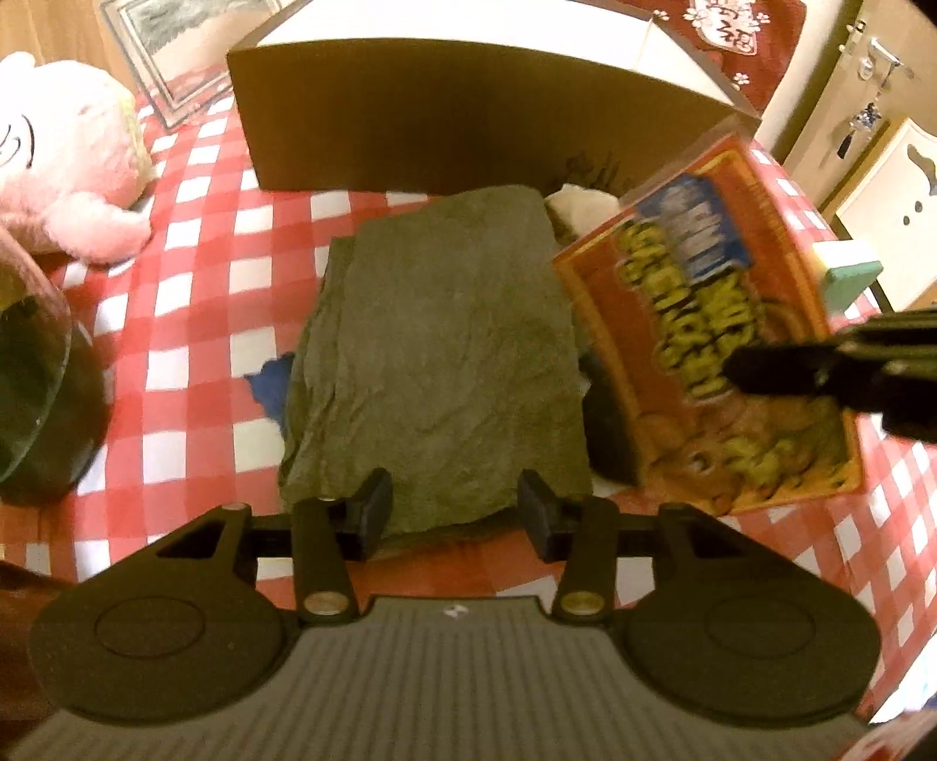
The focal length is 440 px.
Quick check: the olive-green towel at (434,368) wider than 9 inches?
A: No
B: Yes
A
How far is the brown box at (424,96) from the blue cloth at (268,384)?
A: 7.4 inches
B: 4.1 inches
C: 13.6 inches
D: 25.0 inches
A
